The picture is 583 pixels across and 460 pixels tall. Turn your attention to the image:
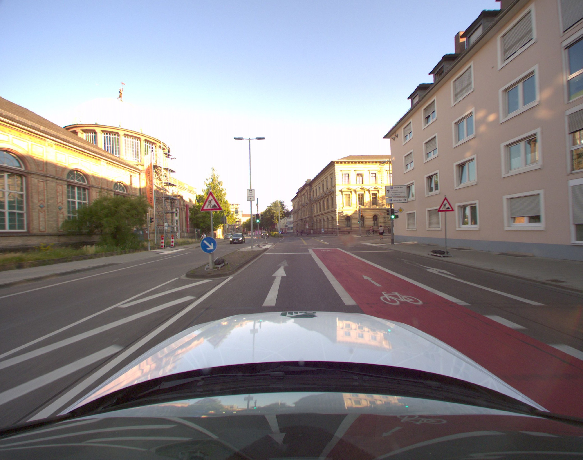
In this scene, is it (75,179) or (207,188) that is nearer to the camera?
(75,179)

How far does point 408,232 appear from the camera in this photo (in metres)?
20.3

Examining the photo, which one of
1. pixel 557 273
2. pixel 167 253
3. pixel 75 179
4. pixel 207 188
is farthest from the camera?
pixel 207 188

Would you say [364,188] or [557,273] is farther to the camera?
[364,188]

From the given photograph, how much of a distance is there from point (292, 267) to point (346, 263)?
2549 mm

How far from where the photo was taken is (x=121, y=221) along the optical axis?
1844cm

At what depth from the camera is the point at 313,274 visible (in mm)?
7521

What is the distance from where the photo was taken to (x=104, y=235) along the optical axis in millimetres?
18128

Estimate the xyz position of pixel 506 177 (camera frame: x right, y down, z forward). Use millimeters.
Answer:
(10431, -2524, 10778)

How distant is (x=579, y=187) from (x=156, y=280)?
15.5m

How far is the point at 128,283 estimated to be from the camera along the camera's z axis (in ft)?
23.0

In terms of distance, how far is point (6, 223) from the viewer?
1771cm

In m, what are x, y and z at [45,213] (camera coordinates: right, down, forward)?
(-19.99, -1.19, 17.47)

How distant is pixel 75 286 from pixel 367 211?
4779 centimetres

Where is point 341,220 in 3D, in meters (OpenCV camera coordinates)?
(10.04, -1.83, 48.02)

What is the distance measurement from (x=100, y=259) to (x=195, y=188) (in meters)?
31.7

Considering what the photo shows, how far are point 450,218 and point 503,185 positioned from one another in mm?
4143

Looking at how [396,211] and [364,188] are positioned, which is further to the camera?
[364,188]

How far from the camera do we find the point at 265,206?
59.4 m

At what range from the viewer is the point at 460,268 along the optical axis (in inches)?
320

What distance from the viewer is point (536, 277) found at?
20.8 ft

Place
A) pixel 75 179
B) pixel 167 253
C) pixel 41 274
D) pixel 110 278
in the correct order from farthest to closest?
pixel 75 179
pixel 167 253
pixel 41 274
pixel 110 278

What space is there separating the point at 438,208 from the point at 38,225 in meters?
27.7
